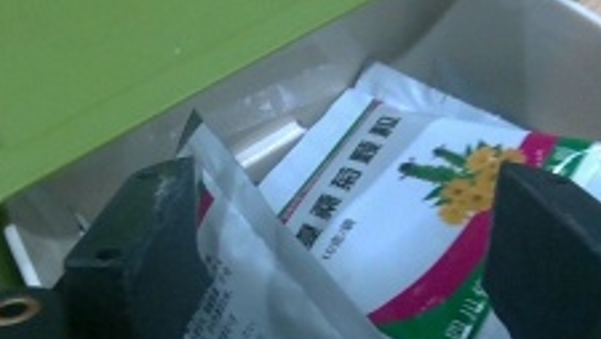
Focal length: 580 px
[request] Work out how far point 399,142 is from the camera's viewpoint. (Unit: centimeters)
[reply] 14.8 centimeters
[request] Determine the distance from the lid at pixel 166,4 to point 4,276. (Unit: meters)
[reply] 0.068 meters
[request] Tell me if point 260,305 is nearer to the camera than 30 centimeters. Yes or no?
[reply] yes
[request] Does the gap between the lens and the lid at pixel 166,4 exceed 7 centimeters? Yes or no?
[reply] yes
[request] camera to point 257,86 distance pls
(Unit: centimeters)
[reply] 15.0 centimeters
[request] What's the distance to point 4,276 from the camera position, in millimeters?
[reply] 100 millimeters
